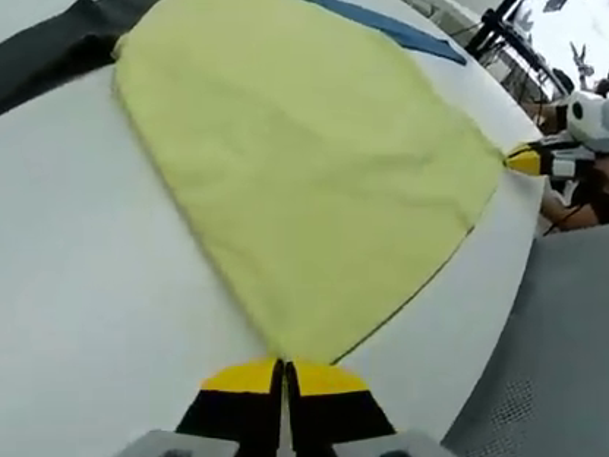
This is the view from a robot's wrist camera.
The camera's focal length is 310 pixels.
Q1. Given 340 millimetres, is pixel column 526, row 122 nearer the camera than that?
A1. nope

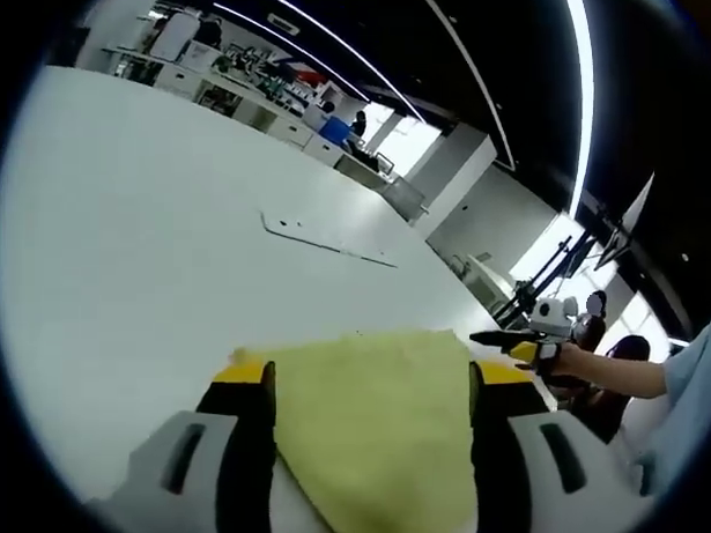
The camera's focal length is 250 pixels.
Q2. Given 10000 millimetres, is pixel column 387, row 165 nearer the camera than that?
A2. yep

